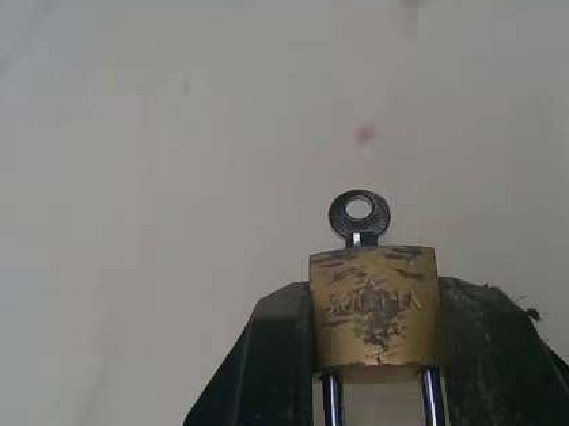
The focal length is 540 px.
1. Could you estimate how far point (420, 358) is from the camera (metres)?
0.083 meters
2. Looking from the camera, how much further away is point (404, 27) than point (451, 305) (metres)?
0.086 meters
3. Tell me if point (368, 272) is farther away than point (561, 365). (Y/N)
Y
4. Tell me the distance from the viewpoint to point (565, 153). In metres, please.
0.125 meters
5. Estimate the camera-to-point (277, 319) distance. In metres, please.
0.079 meters
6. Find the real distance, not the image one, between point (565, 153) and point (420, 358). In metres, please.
0.073 meters
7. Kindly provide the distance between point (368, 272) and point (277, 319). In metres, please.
0.020 meters
